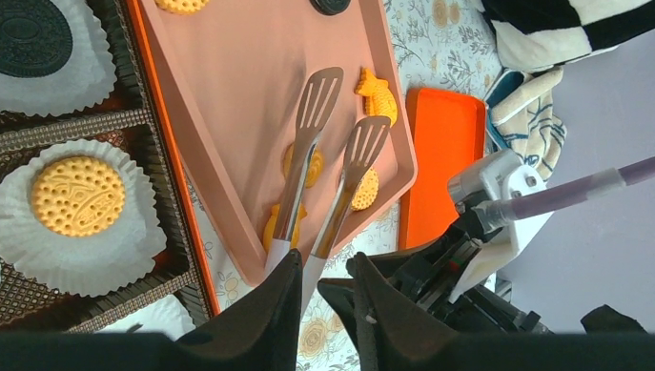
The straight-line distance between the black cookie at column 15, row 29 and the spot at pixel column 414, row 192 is 0.427 m.
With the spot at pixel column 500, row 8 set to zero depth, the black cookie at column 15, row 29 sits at -0.345 m.
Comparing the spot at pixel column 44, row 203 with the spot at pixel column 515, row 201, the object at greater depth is the spot at pixel column 44, row 203.
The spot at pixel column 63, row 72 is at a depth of 0.229 m.
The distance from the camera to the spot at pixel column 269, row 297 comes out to 0.096 m.
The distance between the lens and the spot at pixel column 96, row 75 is 0.238 m.
